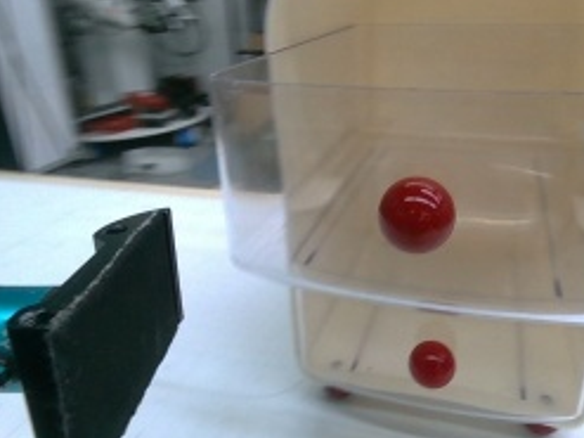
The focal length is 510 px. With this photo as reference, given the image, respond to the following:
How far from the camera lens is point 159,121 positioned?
2884 millimetres

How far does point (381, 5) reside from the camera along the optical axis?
29.6cm

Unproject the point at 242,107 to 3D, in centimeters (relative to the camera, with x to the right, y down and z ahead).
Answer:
(-1.3, -3.0, 14.0)

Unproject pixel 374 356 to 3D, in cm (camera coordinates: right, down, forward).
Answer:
(3.5, 5.8, 21.5)

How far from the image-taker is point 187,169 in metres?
2.650

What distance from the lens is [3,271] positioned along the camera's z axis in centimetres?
40.5

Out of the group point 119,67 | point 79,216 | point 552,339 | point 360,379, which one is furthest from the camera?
point 119,67

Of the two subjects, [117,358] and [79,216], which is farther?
[79,216]

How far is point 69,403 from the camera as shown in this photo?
0.219 feet

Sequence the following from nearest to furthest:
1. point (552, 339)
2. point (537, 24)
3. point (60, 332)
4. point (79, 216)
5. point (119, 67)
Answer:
point (60, 332) < point (552, 339) < point (537, 24) < point (79, 216) < point (119, 67)

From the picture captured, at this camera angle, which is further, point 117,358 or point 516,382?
point 516,382

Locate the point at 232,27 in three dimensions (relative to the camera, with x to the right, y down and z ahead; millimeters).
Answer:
(-365, -1205, 3251)

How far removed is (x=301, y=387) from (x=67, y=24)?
10.039 ft

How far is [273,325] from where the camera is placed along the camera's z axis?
0.313 metres

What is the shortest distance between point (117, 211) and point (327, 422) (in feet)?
1.090

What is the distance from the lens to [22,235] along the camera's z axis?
0.461m

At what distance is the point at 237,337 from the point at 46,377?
245 mm

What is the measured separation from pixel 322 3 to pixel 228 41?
3.252 metres

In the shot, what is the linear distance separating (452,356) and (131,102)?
2998mm

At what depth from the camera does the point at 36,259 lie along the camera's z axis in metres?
0.418

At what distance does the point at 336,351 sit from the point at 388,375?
25 mm

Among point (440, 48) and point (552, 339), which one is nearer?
point (552, 339)

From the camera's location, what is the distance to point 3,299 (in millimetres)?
77
